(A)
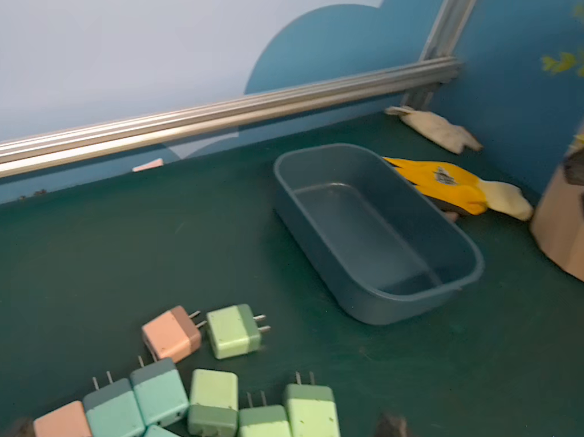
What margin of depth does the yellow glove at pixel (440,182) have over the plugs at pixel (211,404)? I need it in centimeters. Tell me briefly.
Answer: About 25.8 cm further away.
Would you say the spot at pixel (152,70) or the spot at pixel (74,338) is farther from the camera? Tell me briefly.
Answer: It's the spot at pixel (152,70).
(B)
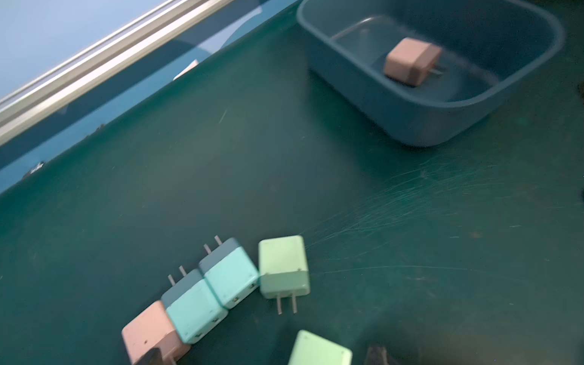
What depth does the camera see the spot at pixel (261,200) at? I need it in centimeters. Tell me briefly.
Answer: That's 26.3 cm.
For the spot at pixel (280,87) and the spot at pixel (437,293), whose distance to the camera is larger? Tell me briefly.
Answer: The spot at pixel (280,87) is the more distant one.
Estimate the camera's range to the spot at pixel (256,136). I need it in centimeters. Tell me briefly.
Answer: Estimated at 30.7 cm.
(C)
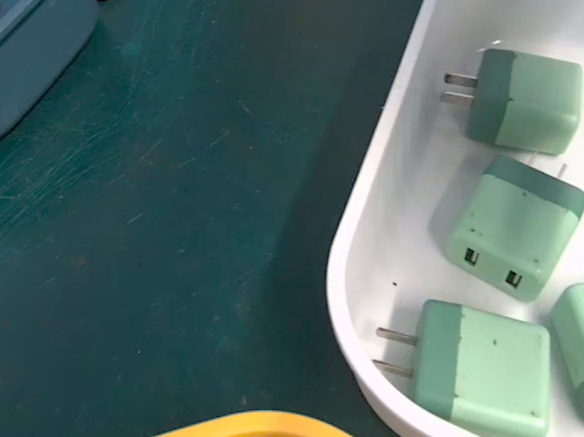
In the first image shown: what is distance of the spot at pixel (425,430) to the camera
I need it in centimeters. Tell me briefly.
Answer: That's 37.8 cm.
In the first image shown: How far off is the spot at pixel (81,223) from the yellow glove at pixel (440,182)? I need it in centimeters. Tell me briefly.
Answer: Somewhere around 47.6 cm.
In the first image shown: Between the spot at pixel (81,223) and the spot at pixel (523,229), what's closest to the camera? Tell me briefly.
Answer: Looks like the spot at pixel (81,223).
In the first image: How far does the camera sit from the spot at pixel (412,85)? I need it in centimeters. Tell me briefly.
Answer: I'd estimate 71.6 cm.
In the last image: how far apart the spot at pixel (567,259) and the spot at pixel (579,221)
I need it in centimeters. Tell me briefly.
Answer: It's about 1.9 cm.
